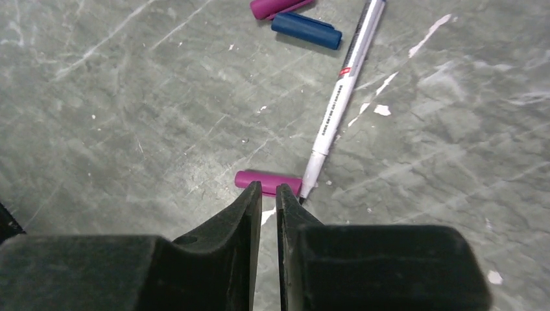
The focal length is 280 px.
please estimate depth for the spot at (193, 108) Roughly 0.195 metres.
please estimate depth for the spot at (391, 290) Roughly 0.031 metres.
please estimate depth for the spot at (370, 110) Roughly 0.168 metres.
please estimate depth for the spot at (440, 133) Roughly 0.160 metres.
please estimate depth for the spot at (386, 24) Roughly 0.165 metres.
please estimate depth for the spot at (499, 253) Roughly 0.154 metres.
